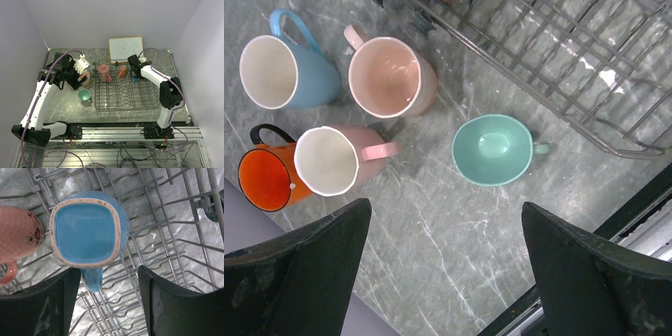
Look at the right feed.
The teal cup at pixel (x=493, y=149) is approximately 9.3 centimeters in width.
The distance from the camera to the teal cup at pixel (x=493, y=149) is 38.1 centimeters.
The distance from the table at pixel (x=434, y=231) to the teal cup at pixel (x=493, y=149) is 15.6 centimeters.
The picture puts the table at pixel (x=434, y=231) at a depth of 42.6 centimeters.
